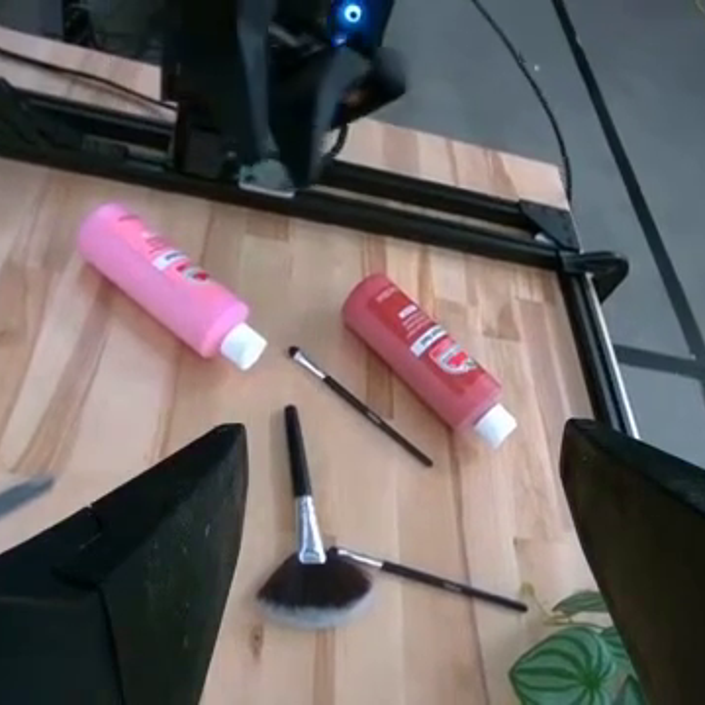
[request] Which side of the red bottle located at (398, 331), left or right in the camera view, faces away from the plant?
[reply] left
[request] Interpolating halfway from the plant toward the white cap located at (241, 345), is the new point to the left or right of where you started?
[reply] left
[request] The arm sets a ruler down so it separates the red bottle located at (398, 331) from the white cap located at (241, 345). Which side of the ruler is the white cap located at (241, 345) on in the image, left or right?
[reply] left
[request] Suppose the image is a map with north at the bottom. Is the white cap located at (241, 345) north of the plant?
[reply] no
